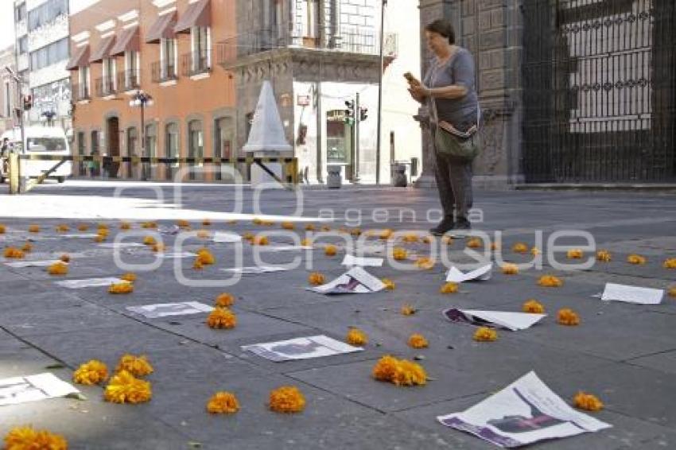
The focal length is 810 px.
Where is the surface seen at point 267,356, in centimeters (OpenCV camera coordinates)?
(-28, 53, 324)

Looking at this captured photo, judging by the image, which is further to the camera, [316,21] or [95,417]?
[316,21]

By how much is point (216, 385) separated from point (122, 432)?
536 mm

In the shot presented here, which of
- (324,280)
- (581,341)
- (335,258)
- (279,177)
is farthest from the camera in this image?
(279,177)

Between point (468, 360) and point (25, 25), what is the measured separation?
227 feet

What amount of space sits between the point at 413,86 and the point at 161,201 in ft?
39.2

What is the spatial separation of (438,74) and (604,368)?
4.90 meters

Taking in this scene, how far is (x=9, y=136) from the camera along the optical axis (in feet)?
128

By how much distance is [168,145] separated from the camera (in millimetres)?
43719

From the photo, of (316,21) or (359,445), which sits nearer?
(359,445)

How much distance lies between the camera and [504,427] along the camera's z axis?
7.78 feet

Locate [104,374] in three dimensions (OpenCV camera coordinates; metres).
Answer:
(-0.83, 0.53, 2.88)

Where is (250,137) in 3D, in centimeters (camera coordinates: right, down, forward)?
(-296, -293, 2716)

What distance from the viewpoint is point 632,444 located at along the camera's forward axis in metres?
2.27

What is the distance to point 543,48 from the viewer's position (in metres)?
19.2

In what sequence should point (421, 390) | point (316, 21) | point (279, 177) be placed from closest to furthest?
point (421, 390), point (279, 177), point (316, 21)

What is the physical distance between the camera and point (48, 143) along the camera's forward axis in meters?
34.1

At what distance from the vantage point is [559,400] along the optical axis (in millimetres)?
2590

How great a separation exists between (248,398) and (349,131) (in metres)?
33.3

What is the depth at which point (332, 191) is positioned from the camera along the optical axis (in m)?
24.0

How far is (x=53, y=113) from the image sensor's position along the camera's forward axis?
2296 inches

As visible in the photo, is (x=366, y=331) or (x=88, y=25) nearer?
(x=366, y=331)

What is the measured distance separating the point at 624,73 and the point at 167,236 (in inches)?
565
